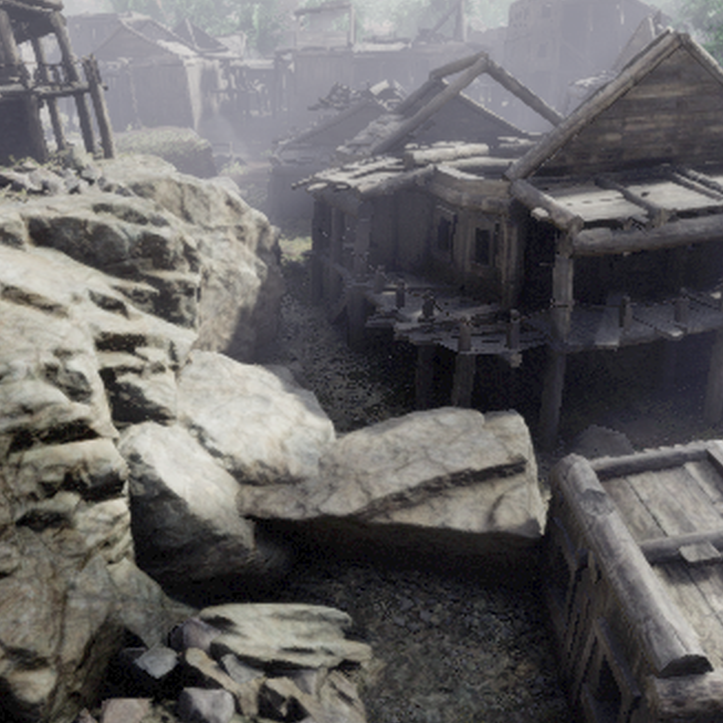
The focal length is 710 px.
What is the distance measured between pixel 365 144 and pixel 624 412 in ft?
48.7

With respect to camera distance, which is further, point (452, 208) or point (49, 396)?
point (452, 208)

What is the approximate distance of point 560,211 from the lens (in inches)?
645

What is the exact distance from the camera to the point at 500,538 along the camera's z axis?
1202 centimetres

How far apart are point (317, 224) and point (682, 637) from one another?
20321mm

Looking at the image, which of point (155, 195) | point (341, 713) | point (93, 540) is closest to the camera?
point (341, 713)

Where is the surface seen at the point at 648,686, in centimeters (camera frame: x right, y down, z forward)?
(303, 350, 782)

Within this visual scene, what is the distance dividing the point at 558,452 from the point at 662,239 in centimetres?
533

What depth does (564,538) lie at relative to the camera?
11.1m

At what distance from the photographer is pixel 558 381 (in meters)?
17.0

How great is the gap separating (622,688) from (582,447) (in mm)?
9215

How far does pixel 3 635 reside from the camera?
8120mm

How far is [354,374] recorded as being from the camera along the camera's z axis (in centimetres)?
2122

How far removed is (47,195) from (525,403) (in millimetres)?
13233

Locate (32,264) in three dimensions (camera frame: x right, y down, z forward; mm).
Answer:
(-6205, -1817, 12731)

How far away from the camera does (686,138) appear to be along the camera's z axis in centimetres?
1947

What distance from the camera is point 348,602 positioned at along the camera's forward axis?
1243 centimetres

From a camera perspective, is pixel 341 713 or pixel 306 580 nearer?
pixel 341 713

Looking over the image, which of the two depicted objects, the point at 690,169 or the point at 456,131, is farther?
the point at 456,131

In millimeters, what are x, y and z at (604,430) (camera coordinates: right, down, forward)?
(5566, 1650, 17268)

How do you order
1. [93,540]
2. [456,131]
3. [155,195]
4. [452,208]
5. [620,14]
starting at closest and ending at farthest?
[93,540] < [155,195] < [452,208] < [456,131] < [620,14]

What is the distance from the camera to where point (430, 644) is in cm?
1166

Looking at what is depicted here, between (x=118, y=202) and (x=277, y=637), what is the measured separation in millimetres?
10069
